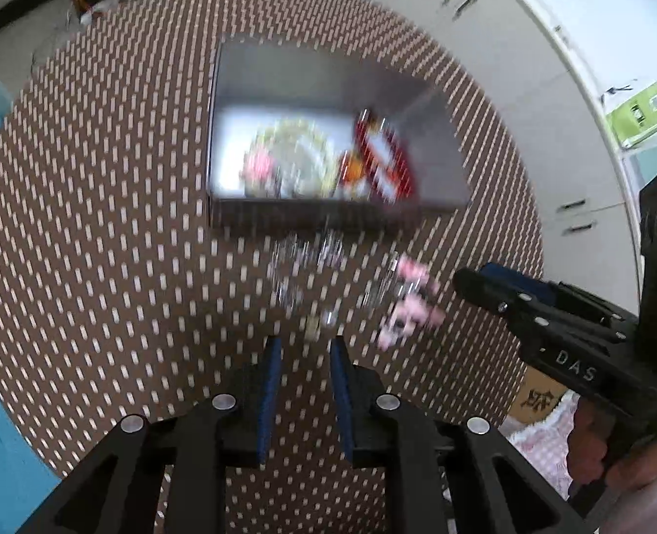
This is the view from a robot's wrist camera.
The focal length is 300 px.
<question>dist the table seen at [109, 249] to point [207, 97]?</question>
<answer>0.157 m.</answer>
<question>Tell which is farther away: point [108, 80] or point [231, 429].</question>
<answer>Point [108, 80].</answer>
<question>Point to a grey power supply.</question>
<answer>No grey power supply in this image.</answer>
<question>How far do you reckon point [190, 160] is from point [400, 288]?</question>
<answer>0.215 m.</answer>
